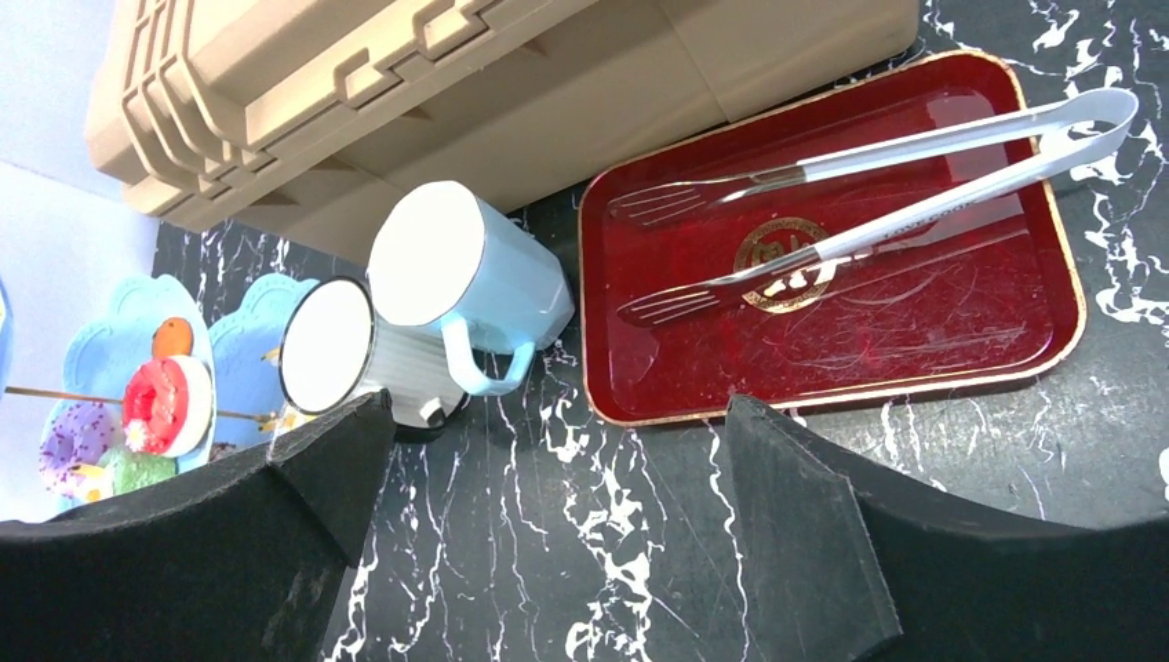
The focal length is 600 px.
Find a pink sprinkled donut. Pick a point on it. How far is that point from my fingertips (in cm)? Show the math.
Where the fingertips would meet: pixel (554, 408), depth ≈ 14.9 cm
Pink sprinkled donut: pixel (87, 426), depth ≈ 42.3 cm
Forward = object depth - fingertip depth = 42.3 - 14.9 = 27.4 cm
Right of the fingertips ≈ -34.9 cm
Down from the fingertips ≈ 4.7 cm
Distance = sqrt(forward^2 + right^2 + down^2) = sqrt(27.4^2 + (-34.9)^2 + 4.7^2) = 44.6 cm
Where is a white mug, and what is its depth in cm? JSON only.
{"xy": [469, 283], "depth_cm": 29.8}
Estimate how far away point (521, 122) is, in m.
0.33
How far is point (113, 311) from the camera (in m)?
0.48
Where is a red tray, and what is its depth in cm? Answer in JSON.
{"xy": [951, 313], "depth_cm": 28.4}
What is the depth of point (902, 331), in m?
0.29
